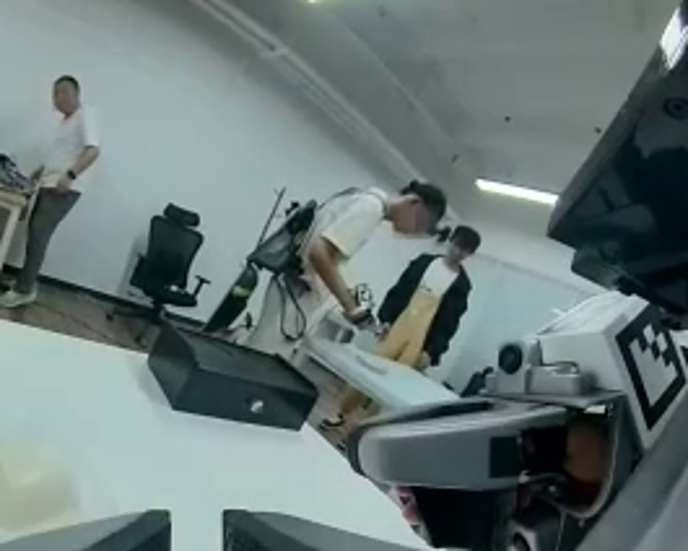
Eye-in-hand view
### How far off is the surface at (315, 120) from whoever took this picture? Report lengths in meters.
3.878 meters

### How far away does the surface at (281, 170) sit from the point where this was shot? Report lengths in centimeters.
373.7 centimeters

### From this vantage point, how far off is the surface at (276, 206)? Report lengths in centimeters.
369.6 centimeters

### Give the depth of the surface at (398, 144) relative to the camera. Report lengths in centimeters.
430.0 centimeters

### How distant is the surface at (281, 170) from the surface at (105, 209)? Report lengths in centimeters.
170.2 centimeters

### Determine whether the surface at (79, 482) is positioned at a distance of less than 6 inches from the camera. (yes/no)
no

